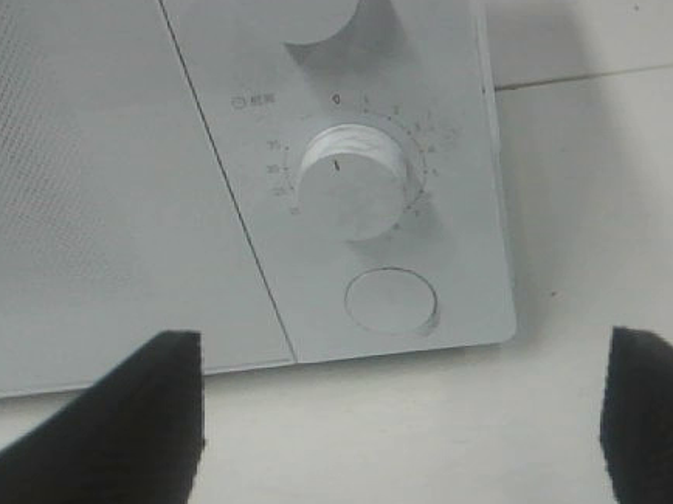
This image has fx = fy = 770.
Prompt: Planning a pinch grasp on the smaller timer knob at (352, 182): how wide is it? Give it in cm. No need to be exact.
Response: Around 4 centimetres.

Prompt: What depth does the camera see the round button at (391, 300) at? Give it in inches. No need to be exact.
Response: Around 12 inches.

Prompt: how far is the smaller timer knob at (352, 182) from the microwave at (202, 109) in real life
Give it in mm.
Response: Around 56 millimetres.

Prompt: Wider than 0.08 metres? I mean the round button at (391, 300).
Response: No.

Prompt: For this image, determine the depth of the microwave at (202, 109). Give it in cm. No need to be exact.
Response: Around 26 centimetres.

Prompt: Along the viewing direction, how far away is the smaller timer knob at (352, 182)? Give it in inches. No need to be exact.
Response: Around 10 inches.

